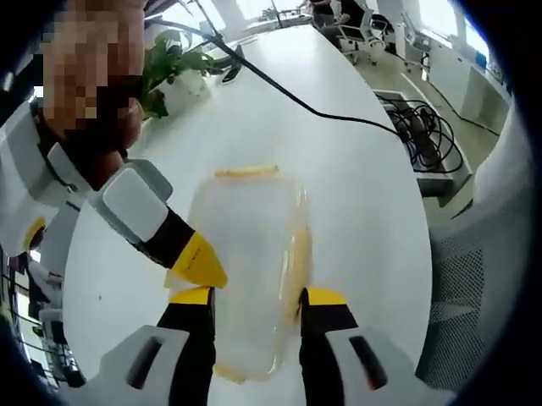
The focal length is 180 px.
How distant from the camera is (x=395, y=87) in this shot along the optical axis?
1.214 m

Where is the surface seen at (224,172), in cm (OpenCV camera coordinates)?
(-6.8, -5.3, 28.4)

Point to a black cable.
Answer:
(289, 93)

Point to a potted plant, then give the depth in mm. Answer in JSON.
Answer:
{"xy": [174, 72], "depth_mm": 357}

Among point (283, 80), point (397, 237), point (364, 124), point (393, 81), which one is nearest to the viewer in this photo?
point (397, 237)

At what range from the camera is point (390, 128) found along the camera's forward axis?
0.220 meters

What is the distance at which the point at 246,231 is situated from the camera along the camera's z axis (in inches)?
8.84

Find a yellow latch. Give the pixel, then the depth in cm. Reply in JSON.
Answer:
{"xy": [246, 172], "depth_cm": 26.8}

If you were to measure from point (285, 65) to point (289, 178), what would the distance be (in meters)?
0.444

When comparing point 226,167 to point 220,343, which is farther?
point 226,167

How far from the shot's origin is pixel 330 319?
0.070 m

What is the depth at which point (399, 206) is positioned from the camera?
172 millimetres

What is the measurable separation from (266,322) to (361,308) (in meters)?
0.102

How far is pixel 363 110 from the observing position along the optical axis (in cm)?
25.4

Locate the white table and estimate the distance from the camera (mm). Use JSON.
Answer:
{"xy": [356, 194], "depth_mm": 197}

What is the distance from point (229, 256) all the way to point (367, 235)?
6.58 inches

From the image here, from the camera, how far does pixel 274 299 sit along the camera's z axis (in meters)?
0.176

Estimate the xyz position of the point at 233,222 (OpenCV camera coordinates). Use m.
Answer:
(-0.044, 0.022, 0.236)

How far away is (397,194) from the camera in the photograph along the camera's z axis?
17.9 centimetres

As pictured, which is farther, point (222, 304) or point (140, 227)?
point (222, 304)

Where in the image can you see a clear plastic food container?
(249, 271)

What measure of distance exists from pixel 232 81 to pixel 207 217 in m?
0.484
